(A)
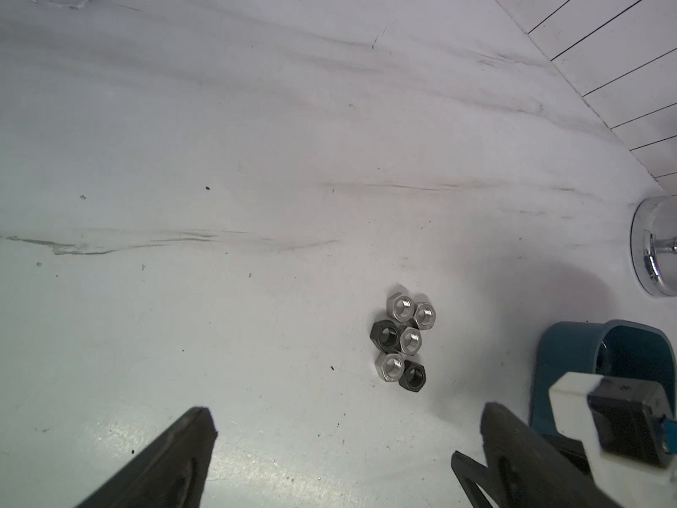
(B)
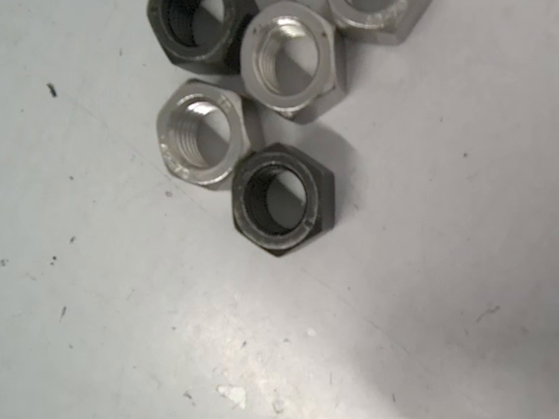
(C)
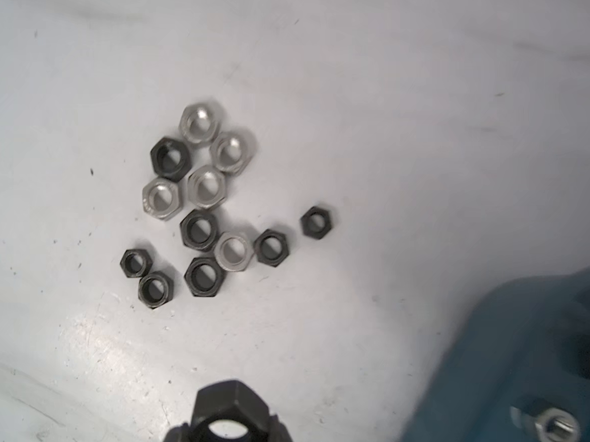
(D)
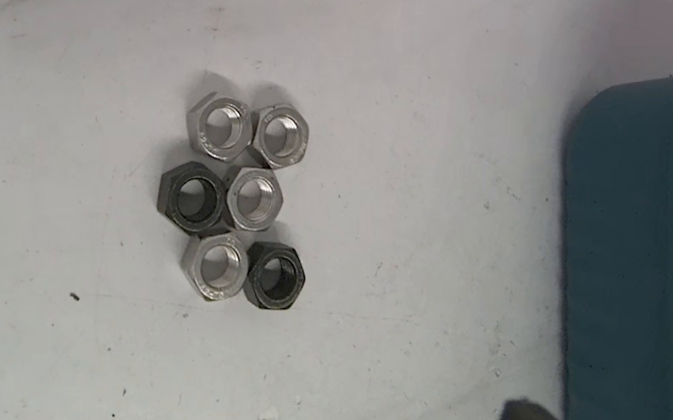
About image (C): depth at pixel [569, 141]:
9.5 inches
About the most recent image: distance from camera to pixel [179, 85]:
8.4 inches
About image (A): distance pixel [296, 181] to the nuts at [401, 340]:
6.4 inches
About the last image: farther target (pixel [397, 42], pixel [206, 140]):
Pixel [397, 42]
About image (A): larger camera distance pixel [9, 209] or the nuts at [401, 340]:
The nuts at [401, 340]
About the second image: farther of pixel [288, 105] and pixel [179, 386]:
Pixel [179, 386]
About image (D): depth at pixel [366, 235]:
10.7 inches
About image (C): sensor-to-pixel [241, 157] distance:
8.3 inches
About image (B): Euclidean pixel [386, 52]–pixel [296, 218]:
1.8 inches
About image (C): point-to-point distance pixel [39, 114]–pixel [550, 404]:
14.3 inches
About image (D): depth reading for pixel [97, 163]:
7.8 inches
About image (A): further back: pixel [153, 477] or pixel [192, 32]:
Pixel [192, 32]
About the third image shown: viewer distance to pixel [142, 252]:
8.0 inches
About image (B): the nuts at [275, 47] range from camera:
5.0 inches
